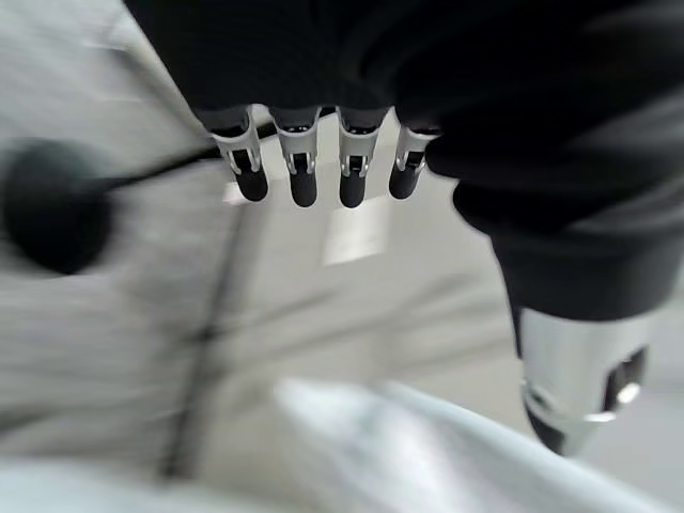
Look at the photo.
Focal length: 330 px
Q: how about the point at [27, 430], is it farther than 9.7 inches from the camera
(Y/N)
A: Y
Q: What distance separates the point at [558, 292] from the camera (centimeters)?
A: Looks like 6.7 centimeters.
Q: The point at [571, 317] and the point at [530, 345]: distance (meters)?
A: Roughly 0.018 meters.
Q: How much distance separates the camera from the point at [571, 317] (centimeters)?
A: Its depth is about 6.9 centimeters.
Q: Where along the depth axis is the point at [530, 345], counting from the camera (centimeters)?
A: About 8.5 centimeters from the camera.
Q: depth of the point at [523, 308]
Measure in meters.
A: 0.078 meters or so.
